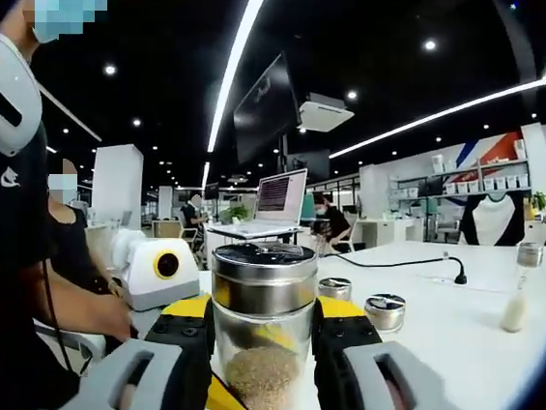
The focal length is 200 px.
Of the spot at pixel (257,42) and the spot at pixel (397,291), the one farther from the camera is the spot at pixel (257,42).
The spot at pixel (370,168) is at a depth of 5.32 m.
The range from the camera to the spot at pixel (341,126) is 4.09 m.
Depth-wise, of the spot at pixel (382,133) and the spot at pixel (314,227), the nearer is the spot at pixel (314,227).
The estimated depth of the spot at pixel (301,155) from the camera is 2.10 m.
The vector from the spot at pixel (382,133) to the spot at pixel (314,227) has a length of 2.76 m.
